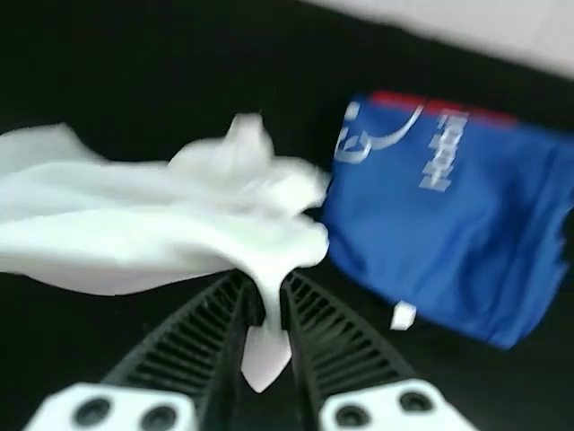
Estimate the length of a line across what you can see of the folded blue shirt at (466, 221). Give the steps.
Physical size ≈ 16.6 cm
Edge pixels: (332, 183), (562, 248)
Size in pixels = √((562 − 332)² + (248 − 183)²) = 239 px
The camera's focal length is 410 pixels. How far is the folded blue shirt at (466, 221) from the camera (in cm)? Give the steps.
Distance = focal length × physical size / size in pixels = 410 × 16.6 / 239 = 28.5 cm
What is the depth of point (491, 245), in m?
0.303
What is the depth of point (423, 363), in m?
0.328
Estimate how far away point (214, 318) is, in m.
0.105
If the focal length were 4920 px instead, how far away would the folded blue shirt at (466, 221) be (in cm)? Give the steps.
Distance = focal length × physical size / size in pixels = 4920 × 16.6 / 239 = 341.7 cm
